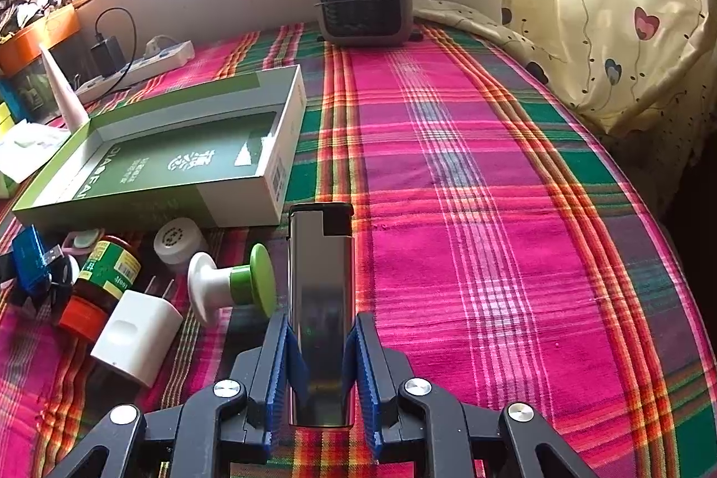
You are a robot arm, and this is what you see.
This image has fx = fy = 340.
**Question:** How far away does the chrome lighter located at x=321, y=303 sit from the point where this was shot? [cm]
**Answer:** It's about 11 centimetres away.

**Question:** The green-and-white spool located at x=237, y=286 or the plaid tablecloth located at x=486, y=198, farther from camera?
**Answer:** I'd go with the plaid tablecloth.

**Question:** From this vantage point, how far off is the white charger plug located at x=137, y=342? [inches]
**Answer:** Approximately 5 inches.

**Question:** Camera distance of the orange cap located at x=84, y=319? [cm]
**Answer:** Maybe 14 centimetres.

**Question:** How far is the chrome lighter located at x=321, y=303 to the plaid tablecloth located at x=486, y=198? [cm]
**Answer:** That's roughly 13 centimetres.

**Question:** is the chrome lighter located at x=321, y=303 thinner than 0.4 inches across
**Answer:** no

